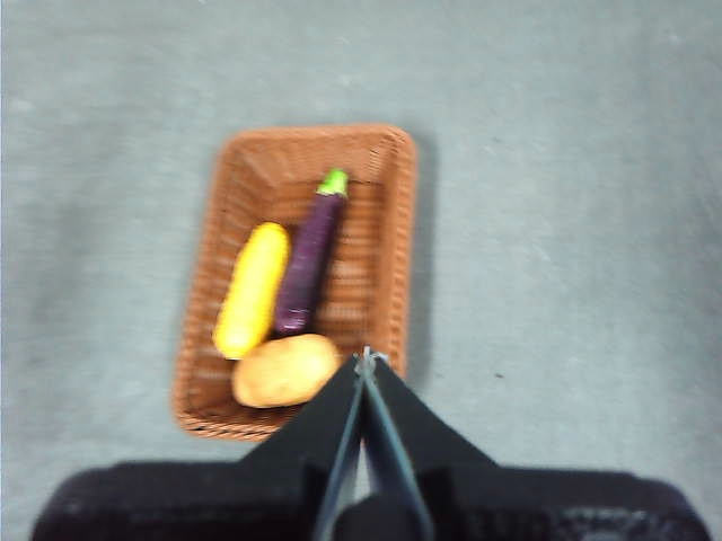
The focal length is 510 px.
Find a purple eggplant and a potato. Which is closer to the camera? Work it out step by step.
Purple eggplant: at (299, 293), depth ~ 45.6 cm
Potato: at (282, 372), depth ~ 41.4 cm
Depths: 41.4 < 45.6
Closer: potato
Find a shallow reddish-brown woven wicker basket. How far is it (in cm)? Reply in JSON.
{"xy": [269, 169], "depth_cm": 53.2}
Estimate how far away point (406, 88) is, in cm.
57.9
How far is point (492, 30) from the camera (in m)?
0.588
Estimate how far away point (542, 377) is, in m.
0.456
